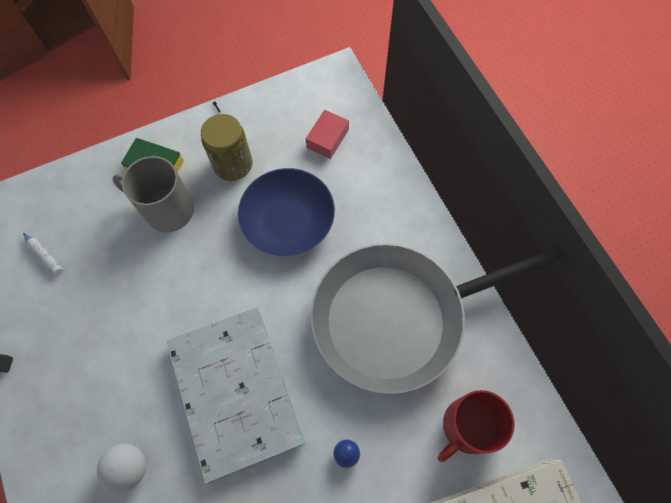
Query: What's the range from the camera to the mug located at (153, 187)? Use a full sentence.
Result: The mug located at (153, 187) lies at roughly 97.0 cm from the camera.
Query: Is the pan located at (396, 315) less than 69 cm away from where the picture was taken? Reply YES or NO.
Result: NO
Query: From where this photo was taken, how far away is the jar located at (226, 147)? Use a full sentence.
Result: From the viewpoint of this photo, the jar located at (226, 147) is 89.6 cm away.
Query: What's the depth to the spot at pixel (373, 371)? Use a full sentence.
Result: From the lens, the spot at pixel (373, 371) is about 87.0 cm away.
Query: From the camera's point of view, is the spot at pixel (341, 337) or the spot at pixel (640, 28) farther away? Use a full sentence.
Result: Of the spot at pixel (640, 28) and the spot at pixel (341, 337), the one farther from the camera is the spot at pixel (640, 28).
Query: Please report the distance between the lens and the spot at pixel (457, 208). Use a full sentence.
Result: The range from the camera to the spot at pixel (457, 208) is 119.3 cm.
Query: How far is the spot at pixel (165, 38) from me, looking through this camera? Use a full sentence.
Result: The distance between the lens and the spot at pixel (165, 38) is 202.0 cm.
